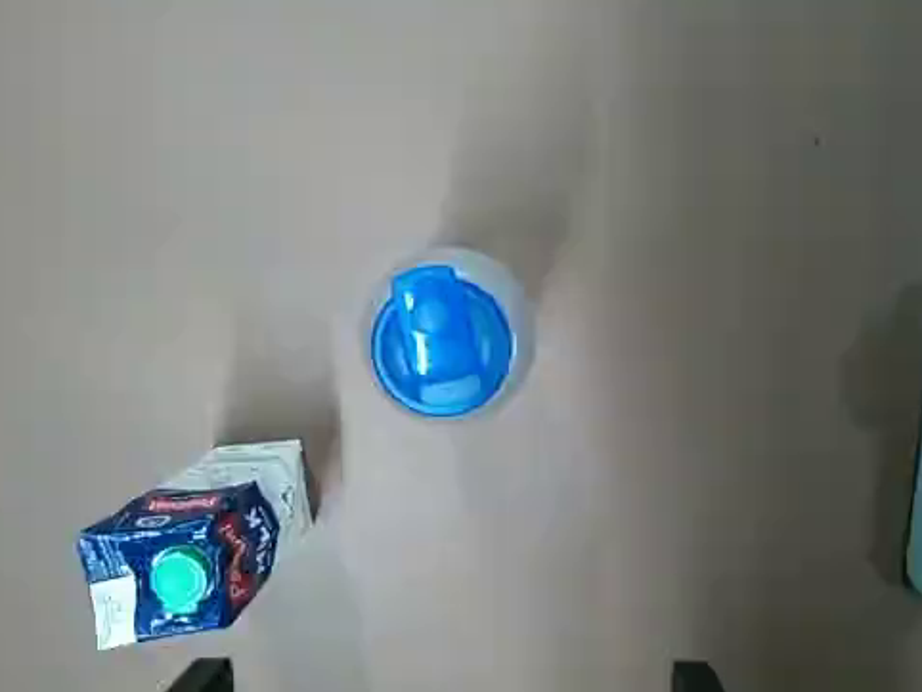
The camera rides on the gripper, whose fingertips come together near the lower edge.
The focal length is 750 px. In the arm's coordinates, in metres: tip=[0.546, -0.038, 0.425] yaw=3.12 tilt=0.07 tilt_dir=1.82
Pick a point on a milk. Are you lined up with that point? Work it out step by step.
Milk: pixel (188, 566)
Spot straight below the gripper: (485, 390)
Offset right in the image ≈ -0.159 m
Offset up in the image ≈ -0.068 m
Image right, in the arm's axes = (cos(yaw), sin(yaw)) = (cos(3.12), sin(3.12)) = (-1.000, 0.022)
Image up, in the arm's axes = (-sin(yaw), cos(yaw)) = (-0.022, -1.000)
Move = offset right * image right + offset up * image up = -0.159 * (-1.000, 0.022) + (-0.068) * (-0.022, -1.000) = (0.160, 0.065) m
New position = tip + move = (0.546, -0.038) + (0.160, 0.065) = (0.706, 0.027) m
Length of the move = sqrt(0.160^2 + 0.065^2) = 0.173 m
Lined up (within 0.02 m)? 0.173 >= 0.02, so no
